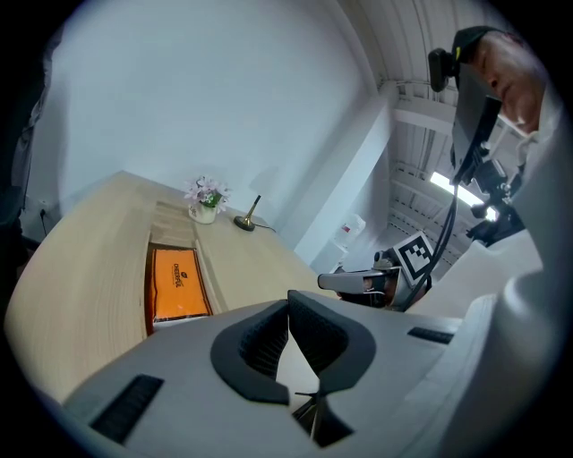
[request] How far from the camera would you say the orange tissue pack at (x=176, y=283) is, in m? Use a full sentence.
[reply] Seen from the camera, the orange tissue pack at (x=176, y=283) lies at a depth of 0.171 metres.
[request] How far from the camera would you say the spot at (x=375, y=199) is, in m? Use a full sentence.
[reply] Seen from the camera, the spot at (x=375, y=199) lies at a depth of 2.469 metres.
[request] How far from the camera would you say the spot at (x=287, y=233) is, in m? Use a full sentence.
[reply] Seen from the camera, the spot at (x=287, y=233) lies at a depth of 1.333 metres.
